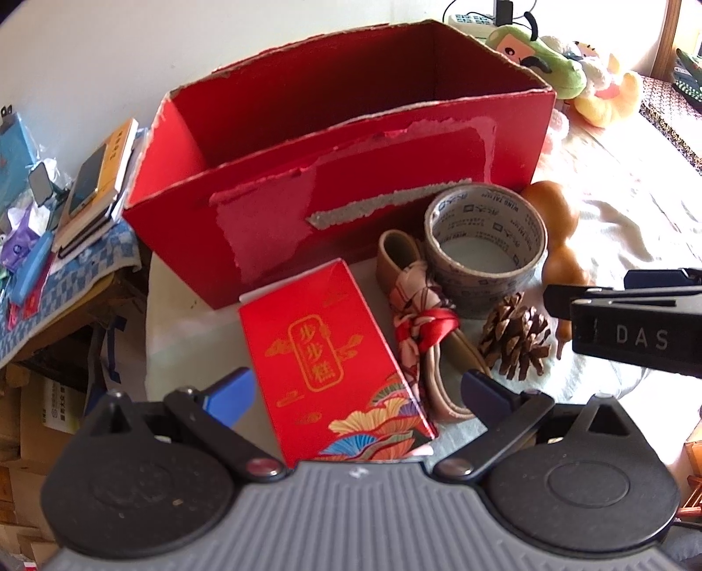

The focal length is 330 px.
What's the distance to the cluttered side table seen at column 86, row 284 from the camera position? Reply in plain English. About 319 mm.
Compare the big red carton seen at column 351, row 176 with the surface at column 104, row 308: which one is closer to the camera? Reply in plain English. It's the big red carton seen at column 351, row 176.
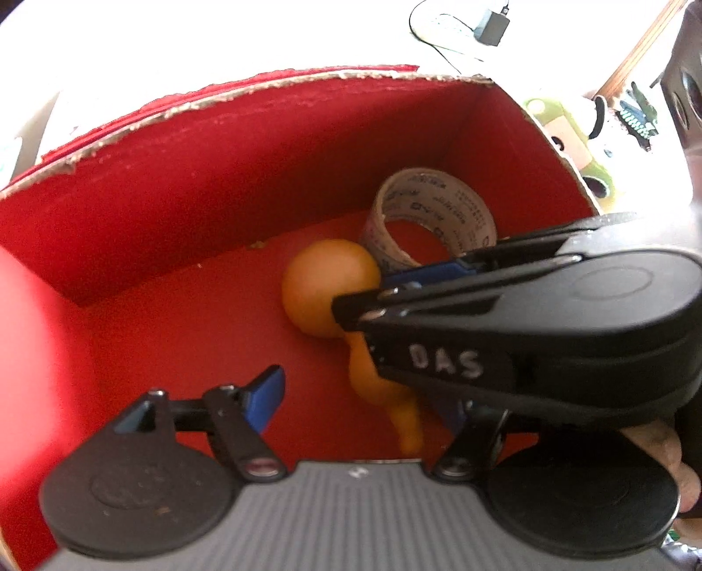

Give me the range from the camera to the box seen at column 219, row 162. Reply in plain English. It's about 133 mm away.
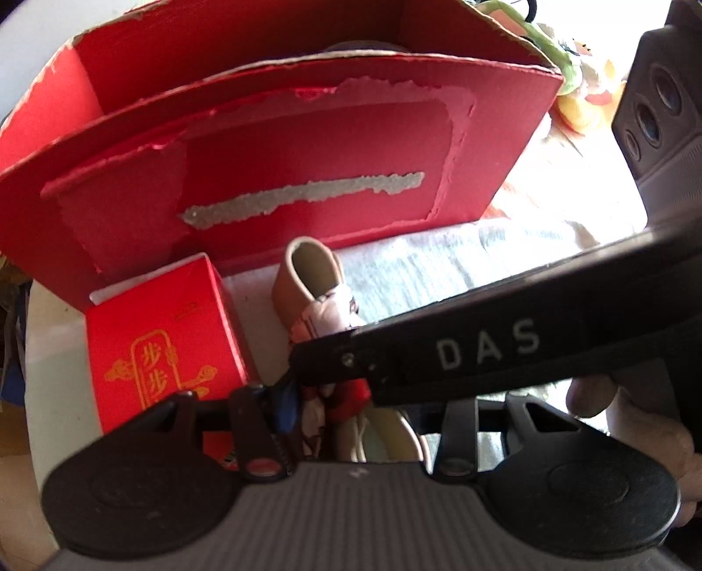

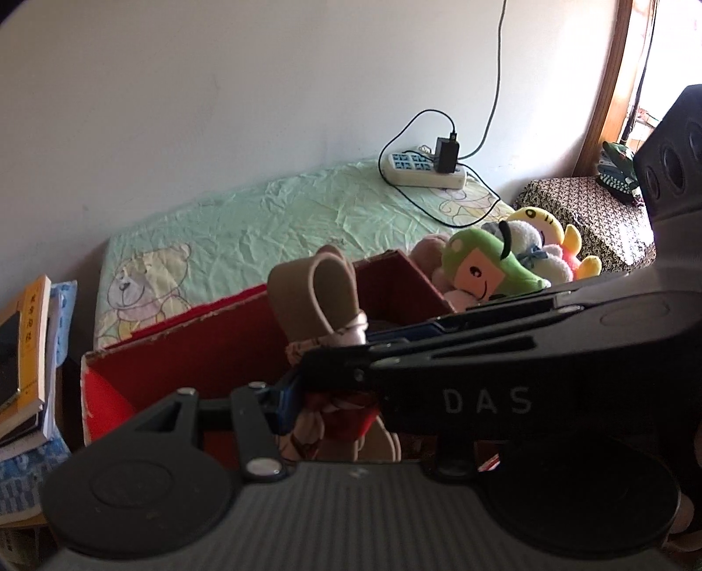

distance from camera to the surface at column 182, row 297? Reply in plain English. Roughly 402 mm.
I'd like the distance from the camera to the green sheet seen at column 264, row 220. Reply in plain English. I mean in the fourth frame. The camera is 527 mm from the green sheet seen at column 264, row 220.
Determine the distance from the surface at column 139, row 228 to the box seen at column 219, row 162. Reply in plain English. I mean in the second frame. 57 mm
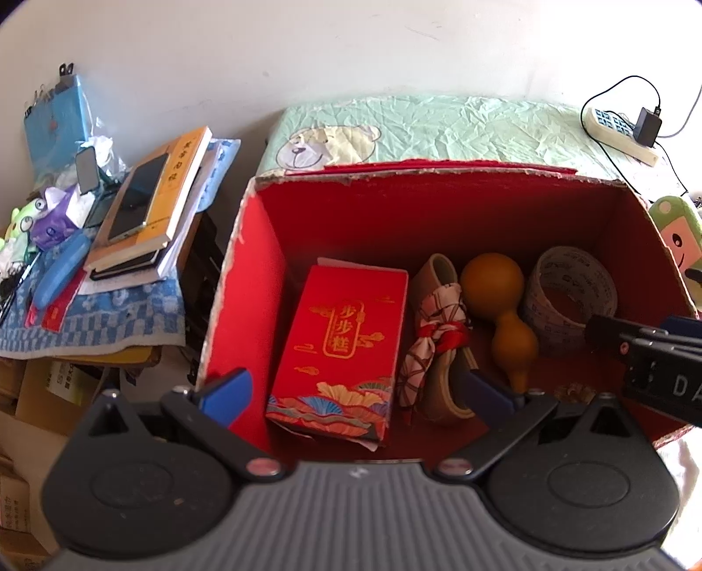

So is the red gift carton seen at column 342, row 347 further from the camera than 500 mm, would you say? nope
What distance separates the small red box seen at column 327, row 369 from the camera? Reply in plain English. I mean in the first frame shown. Maybe 184 mm.
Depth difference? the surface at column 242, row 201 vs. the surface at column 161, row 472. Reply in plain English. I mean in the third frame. It's 80 mm farther away.
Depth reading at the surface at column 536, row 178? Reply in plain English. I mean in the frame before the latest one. I'd estimate 1086 mm.
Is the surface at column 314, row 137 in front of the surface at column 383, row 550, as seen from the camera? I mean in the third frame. nope
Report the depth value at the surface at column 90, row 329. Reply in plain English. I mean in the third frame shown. It's roughly 125 mm from the lens.
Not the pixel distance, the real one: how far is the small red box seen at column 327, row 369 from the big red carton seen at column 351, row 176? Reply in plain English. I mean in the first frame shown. Around 114 mm, point to point.
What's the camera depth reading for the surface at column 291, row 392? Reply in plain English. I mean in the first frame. Its depth is about 182 mm.
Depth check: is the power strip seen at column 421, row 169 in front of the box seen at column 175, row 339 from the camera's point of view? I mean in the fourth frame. nope
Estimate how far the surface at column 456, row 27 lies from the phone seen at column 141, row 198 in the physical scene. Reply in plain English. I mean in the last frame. About 568 mm.
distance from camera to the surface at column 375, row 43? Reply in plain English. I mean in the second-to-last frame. Depth: 482 mm.
